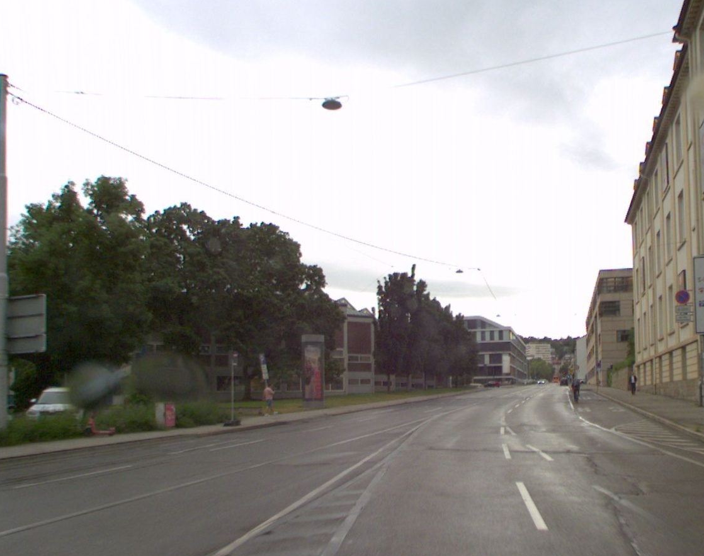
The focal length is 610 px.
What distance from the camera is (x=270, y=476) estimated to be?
10424 millimetres

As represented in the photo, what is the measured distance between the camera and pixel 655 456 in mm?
10695

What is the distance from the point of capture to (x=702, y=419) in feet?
56.0

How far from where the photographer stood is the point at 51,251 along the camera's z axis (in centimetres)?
3085

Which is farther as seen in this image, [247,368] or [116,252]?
[247,368]

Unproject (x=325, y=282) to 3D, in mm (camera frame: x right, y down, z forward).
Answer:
(-1989, 598, 55826)

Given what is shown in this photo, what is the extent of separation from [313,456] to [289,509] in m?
6.16

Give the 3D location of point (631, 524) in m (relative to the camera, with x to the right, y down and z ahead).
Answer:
(2.98, 2.56, 5.87)

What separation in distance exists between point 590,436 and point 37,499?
12.6m

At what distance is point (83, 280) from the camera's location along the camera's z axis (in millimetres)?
31510

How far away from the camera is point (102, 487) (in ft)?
34.2

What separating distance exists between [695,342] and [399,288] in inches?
1681

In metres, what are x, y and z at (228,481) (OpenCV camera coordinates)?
(-2.02, 3.38, 10.15)

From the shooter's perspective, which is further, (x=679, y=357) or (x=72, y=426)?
(x=679, y=357)

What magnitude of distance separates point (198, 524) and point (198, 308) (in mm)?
45343

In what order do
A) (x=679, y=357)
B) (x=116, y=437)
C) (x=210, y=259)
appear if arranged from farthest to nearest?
1. (x=210, y=259)
2. (x=679, y=357)
3. (x=116, y=437)

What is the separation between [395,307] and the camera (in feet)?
232

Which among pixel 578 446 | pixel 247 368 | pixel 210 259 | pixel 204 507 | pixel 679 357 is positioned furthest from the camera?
pixel 247 368

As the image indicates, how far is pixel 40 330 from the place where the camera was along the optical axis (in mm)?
18494

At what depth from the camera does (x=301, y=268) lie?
55189mm

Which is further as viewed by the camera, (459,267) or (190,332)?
(190,332)

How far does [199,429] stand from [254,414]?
914 centimetres

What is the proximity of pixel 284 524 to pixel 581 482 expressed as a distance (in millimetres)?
4463
